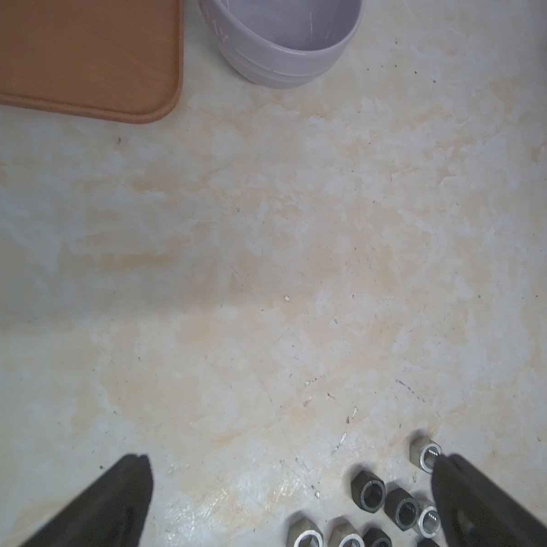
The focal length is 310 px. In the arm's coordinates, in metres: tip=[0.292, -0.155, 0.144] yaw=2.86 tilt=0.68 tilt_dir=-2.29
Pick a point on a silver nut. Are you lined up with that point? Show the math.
Silver nut: at (301, 530)
Going straight down, the gripper lands at: (222, 390)
Error right in the picture ≈ 0.058 m
Error up in the picture ≈ -0.095 m
Picture right, in the arm's axes = (cos(yaw), sin(yaw)) = (cos(2.86), sin(2.86)) = (-0.961, 0.278)
Picture up, in the arm's axes = (-sin(yaw), cos(yaw)) = (-0.278, -0.961)
Move = error right × picture right + error up × picture up = 0.058 × (-0.961, 0.278) + (-0.095) × (-0.278, -0.961) = (-0.029, 0.107) m
Goal = tip + move = (0.292, -0.155) + (-0.029, 0.107) = (0.263, -0.048) m
Distance to move = √((-0.029)² + 0.107²) = 0.111 m
Lined up (within 0.02 m)? 0.111 ≥ 0.02, so no
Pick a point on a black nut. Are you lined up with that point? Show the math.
Black nut: at (368, 487)
Going straight down, the gripper lands at: (222, 390)
Error right in the picture ≈ 0.114 m
Error up in the picture ≈ -0.074 m
Picture right, in the arm's axes = (cos(yaw), sin(yaw)) = (cos(2.86), sin(2.86)) = (-0.961, 0.278)
Picture up, in the arm's axes = (-sin(yaw), cos(yaw)) = (-0.278, -0.961)
Move = error right × picture right + error up × picture up = 0.114 × (-0.961, 0.278) + (-0.074) × (-0.278, -0.961) = (-0.089, 0.103) m
Goal = tip + move = (0.292, -0.155) + (-0.089, 0.103) = (0.203, -0.052) m
Distance to move = √((-0.089)² + 0.103²) = 0.136 m
Lined up (within 0.02 m)? 0.136 ≥ 0.02, so no
